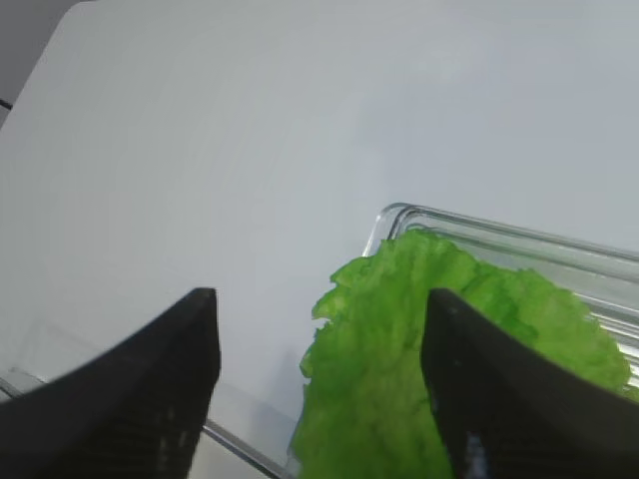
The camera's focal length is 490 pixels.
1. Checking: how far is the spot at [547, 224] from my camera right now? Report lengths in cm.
It's 24.8 centimetres away.
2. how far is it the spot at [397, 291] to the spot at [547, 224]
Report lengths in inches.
Best guess: 4.2 inches.
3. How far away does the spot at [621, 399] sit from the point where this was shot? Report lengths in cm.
Depth: 7.0 centimetres.
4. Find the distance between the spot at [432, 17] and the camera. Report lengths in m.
Looks like 0.335 metres.
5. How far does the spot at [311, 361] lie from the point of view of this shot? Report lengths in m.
That's 0.167 metres.
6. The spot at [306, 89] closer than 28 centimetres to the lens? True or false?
false
